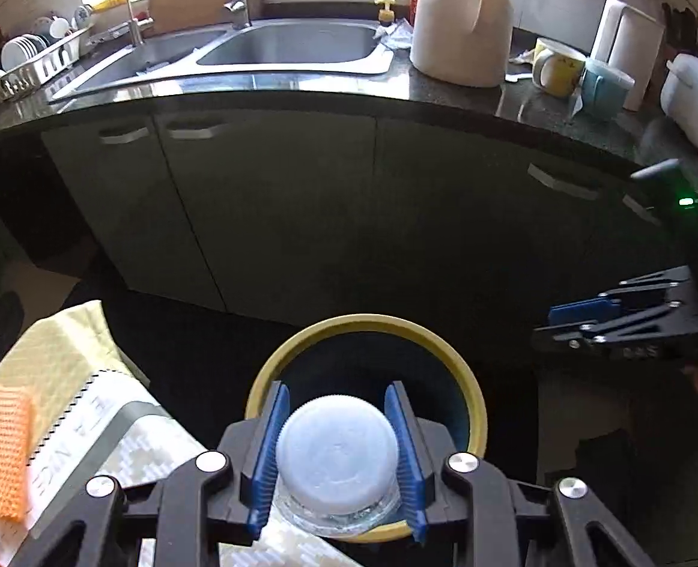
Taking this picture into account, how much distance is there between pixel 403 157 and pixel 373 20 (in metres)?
0.54

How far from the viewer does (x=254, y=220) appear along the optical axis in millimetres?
732

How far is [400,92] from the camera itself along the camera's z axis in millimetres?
477

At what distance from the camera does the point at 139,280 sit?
1.06 meters

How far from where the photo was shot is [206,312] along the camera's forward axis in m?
1.11

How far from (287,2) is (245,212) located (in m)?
0.65

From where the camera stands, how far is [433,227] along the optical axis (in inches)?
25.45

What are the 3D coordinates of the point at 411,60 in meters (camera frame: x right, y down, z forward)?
(0.113, -0.399, 0.567)

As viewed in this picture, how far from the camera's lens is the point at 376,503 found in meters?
0.09

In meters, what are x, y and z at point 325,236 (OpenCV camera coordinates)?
(-0.046, -0.094, 0.732)

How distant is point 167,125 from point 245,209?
233mm

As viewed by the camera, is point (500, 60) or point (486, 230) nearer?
point (500, 60)

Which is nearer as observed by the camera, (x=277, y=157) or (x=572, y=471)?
(x=277, y=157)

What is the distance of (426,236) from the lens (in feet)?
2.20

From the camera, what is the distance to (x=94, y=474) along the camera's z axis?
236 millimetres

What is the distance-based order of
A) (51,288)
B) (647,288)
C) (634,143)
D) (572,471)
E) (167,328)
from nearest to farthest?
(647,288) < (634,143) < (572,471) < (167,328) < (51,288)

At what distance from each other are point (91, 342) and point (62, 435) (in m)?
0.12

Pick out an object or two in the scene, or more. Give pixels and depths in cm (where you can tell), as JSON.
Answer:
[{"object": "yellow-rimmed blue bin", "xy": [279, 363], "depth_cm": 36.4}, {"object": "orange foam net", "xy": [6, 450]}, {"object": "white cap", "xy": [336, 453], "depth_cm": 8.9}]
